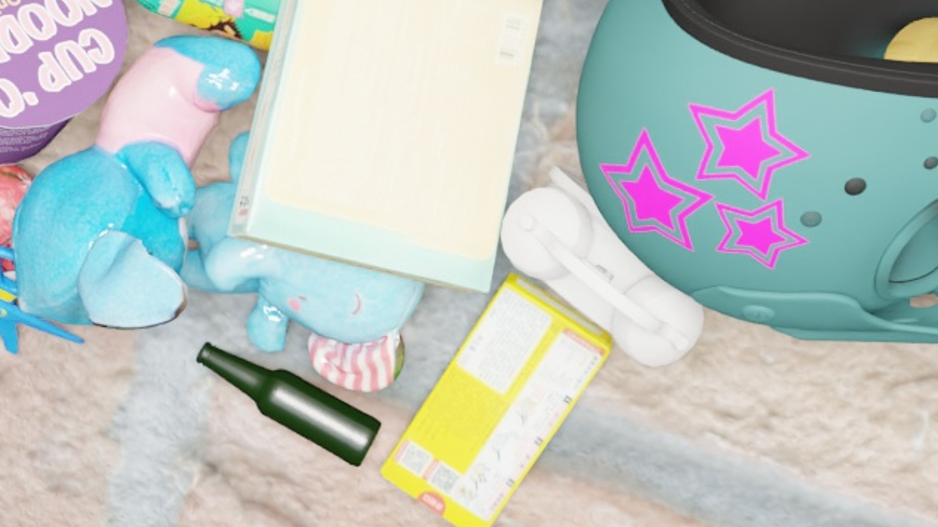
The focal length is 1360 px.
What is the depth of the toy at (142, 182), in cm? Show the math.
Edges: (176, 35), (77, 324)
Physical size ~ 17.1 cm
Apparent size = sqrt((176 - 77)**2 + (324 - 35)**2) = 305 px
Distance = focal length * physical size / apparent size = 1360 * 17.1 / 305 = 76.2 cm
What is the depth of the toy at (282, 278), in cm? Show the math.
Edges: (195, 192), (400, 367)
Physical size ~ 16.0 cm
Apparent size = sqrt((400 - 195)**2 + (367 - 192)**2) = 270 px
Distance = focal length * physical size / apparent size = 1360 * 16.0 / 270 = 80.6 cm
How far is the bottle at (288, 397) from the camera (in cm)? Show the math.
Edges: (198, 352), (371, 446)
Physical size ~ 12.4 cm
Apparent size = sqrt((371 - 198)**2 + (446 - 352)**2) = 197 px
Distance = focal length * physical size / apparent size = 1360 * 12.4 / 197 = 85.6 cm
